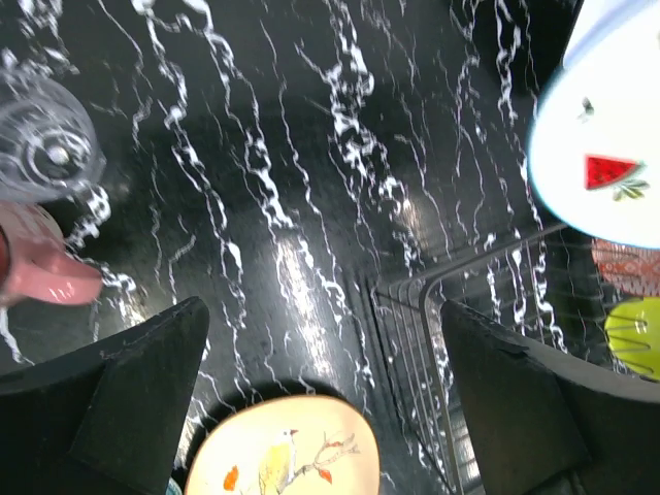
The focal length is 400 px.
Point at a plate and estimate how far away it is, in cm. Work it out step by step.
Location: (305, 443)
Endpoints: (202, 445), (376, 445)
Span in pixels = 376 - 202 = 174 px
Real span ≈ 17.9 cm
Depth = focal length · real span / span in pixels = 400 · 17.9 / 174 = 41.1 cm
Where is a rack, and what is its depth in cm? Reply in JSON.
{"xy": [539, 284], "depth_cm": 52.4}
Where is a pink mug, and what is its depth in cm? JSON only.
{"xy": [37, 270], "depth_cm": 24.3}
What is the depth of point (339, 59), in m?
0.415
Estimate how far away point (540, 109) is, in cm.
22.7
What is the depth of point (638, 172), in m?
0.256
